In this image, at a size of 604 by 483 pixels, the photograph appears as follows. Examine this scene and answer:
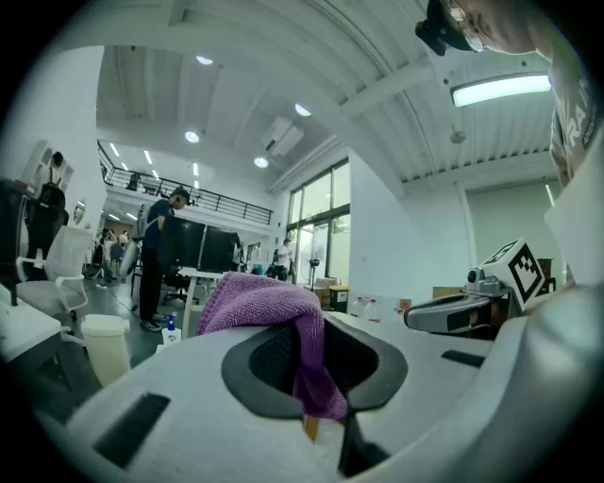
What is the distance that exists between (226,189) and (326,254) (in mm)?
5127

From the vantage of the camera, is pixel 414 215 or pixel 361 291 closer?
pixel 414 215

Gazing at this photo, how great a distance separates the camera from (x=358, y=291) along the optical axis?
2.903m

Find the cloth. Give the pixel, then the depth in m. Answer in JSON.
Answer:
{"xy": [273, 307], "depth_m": 0.080}

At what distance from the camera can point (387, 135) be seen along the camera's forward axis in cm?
156.5

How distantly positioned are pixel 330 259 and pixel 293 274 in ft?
5.105

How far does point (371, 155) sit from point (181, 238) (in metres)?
2.459

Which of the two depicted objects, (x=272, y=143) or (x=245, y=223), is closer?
(x=272, y=143)

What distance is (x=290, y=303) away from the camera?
0.084 m

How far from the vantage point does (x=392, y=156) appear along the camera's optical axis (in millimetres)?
1900

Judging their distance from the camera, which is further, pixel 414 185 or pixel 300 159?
pixel 300 159

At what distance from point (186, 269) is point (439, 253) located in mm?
3416

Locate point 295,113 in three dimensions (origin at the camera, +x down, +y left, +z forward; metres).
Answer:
(-4.096, 0.362, 3.676)

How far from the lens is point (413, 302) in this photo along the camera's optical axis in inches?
78.77

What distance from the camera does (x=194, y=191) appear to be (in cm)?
485.2

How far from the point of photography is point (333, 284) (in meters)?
3.448

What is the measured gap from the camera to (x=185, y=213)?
433.2 centimetres

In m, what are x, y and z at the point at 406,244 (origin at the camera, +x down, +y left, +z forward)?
(0.076, -1.836, 2.334)
